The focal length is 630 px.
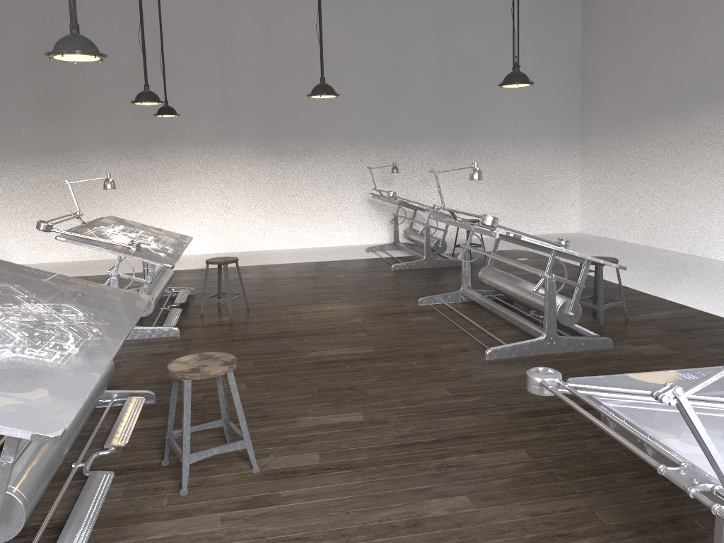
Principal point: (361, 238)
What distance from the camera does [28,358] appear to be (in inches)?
94.4

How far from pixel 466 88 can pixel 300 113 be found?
2.89 m

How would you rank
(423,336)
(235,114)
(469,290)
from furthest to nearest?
(235,114) > (469,290) > (423,336)

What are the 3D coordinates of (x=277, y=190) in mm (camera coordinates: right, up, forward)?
(-1389, 793, 10291)

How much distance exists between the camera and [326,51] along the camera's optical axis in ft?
33.4

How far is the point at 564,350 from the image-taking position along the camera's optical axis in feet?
14.8

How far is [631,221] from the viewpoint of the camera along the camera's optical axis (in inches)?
387

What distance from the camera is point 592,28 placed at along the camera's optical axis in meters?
10.6

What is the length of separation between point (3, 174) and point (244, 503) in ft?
28.5

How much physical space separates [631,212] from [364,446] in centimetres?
804

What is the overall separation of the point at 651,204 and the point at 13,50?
32.1ft

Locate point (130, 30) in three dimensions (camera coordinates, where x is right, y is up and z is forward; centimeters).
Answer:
(-355, 319, 959)

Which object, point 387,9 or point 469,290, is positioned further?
point 387,9

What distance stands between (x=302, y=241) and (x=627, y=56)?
5.91 m

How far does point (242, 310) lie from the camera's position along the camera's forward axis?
616cm

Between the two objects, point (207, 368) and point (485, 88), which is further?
point (485, 88)

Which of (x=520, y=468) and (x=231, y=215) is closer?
(x=520, y=468)

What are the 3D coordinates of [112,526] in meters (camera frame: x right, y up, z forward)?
(-1.00, -1.15, 2.51)

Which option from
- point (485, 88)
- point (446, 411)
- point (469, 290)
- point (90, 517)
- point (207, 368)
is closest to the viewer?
point (90, 517)

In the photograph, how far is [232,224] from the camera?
10.2 metres

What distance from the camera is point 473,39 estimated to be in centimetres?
1061

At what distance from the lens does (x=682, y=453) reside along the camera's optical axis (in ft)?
4.33

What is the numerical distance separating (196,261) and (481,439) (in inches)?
276
